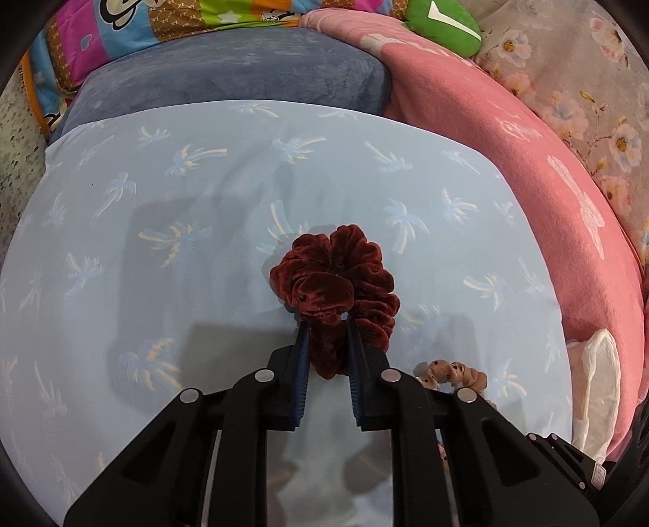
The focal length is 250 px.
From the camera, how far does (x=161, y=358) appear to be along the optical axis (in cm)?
11.1

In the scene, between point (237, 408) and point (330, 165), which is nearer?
point (237, 408)

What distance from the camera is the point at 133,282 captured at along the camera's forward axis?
0.125 m

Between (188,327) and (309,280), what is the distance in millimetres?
77

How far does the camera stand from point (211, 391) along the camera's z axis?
111 mm

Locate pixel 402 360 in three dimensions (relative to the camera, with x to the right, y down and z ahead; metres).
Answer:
(0.045, 0.059, 0.142)

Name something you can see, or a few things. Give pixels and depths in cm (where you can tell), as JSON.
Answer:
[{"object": "light blue palm-print cloth", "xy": [203, 243], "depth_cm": 14.8}, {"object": "tan scrunchie", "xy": [450, 375], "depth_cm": 13.0}, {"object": "white plastic bag", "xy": [600, 385]}, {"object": "pink blanket", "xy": [506, 142], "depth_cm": 30.4}, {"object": "dark red velvet scrunchie", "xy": [336, 280], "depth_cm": 12.3}, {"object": "grey-blue cushion", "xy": [243, 73], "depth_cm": 31.4}]

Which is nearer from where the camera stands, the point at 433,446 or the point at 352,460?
the point at 433,446

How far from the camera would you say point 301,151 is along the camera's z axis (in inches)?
7.99

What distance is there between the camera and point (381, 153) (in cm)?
22.7

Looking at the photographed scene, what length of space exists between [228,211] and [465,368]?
190mm

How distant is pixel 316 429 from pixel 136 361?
112 millimetres

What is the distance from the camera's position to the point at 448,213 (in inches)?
8.32

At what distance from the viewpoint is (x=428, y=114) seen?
0.420 m

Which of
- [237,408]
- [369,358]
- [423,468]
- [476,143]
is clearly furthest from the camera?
[476,143]

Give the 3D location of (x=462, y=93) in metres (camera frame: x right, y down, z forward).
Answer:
(0.250, -0.323, 0.339)

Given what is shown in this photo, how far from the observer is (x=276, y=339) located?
133 mm

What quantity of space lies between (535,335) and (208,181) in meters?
0.325
